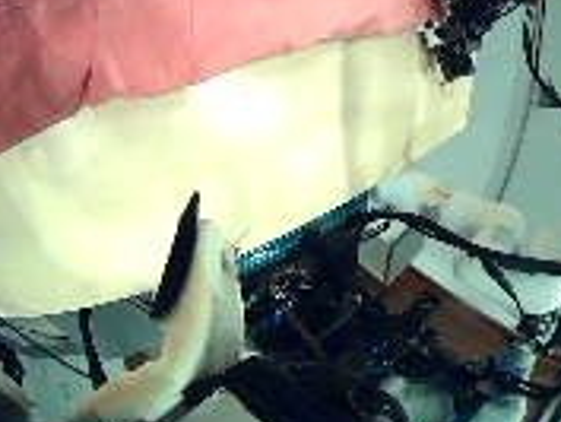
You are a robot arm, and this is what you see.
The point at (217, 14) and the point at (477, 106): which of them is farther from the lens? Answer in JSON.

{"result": "point at (477, 106)"}

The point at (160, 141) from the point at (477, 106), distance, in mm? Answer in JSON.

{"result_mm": 1256}

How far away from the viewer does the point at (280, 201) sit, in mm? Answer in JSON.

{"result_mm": 336}

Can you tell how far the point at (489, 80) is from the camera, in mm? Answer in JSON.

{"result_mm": 707}

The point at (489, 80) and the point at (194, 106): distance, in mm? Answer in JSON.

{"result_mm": 1197}

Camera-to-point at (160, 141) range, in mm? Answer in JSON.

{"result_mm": 211}

